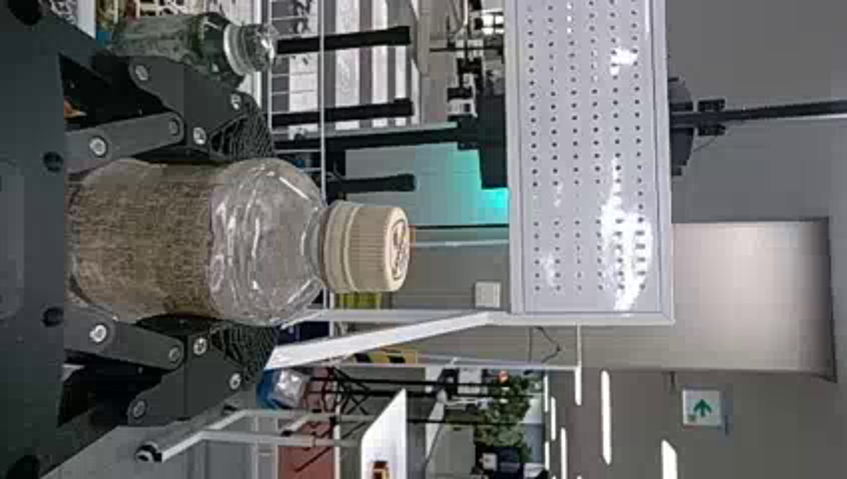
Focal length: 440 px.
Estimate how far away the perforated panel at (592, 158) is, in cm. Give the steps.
Physical size ≈ 19.1 cm
Edges: (510, 158), (668, 158)
Size in the image = 668 − 510 = 158 px
Depth = focal length × physical size ÷ size in the image = 440 × 19.1 ÷ 158 = 53.2 cm
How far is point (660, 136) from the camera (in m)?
0.526
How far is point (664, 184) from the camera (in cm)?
52.4
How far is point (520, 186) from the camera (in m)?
0.536
